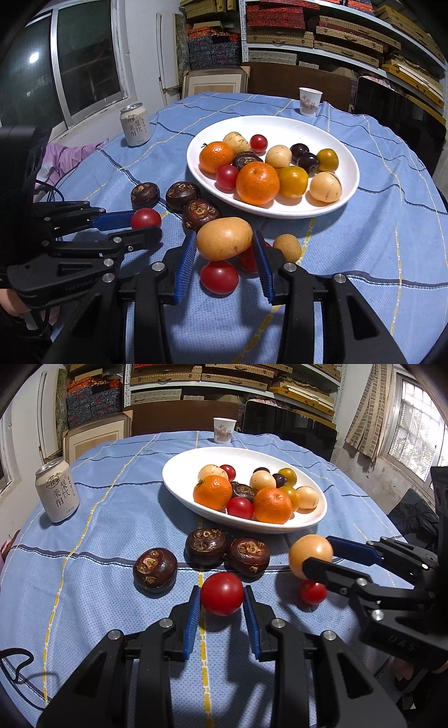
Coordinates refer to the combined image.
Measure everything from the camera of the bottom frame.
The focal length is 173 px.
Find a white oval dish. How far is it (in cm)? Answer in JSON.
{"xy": [179, 473], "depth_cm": 24.7}
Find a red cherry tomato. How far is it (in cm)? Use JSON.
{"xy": [222, 593], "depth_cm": 10.6}
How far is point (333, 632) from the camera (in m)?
0.063
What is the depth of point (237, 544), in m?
0.160
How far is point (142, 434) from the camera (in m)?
0.993
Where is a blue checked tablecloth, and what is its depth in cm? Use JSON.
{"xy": [98, 593], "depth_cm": 12.3}
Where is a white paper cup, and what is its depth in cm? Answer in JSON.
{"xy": [224, 430], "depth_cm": 43.5}
